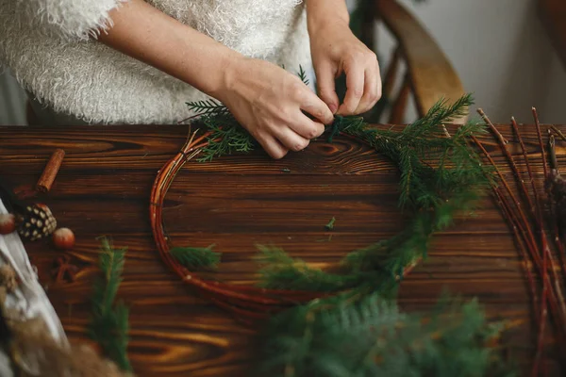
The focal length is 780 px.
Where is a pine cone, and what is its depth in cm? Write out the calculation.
Location: (36, 222)
Edges: (18, 232), (52, 214)
Apparent size = √((52 − 18)² + (232 − 214)²) = 38 px
True size ≈ 4.2 cm
Depth = focal length × true size / apparent size = 780 × 4.2 / 38 = 86.2 cm
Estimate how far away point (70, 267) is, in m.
0.823
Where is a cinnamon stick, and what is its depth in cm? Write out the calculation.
Location: (50, 171)
Edges: (41, 190), (61, 149)
Apparent size = √((61 − 41)² + (190 − 149)²) = 46 px
True size ≈ 5.5 cm
Depth = focal length × true size / apparent size = 780 × 5.5 / 46 = 93.3 cm
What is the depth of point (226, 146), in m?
0.968
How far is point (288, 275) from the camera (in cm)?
78.9
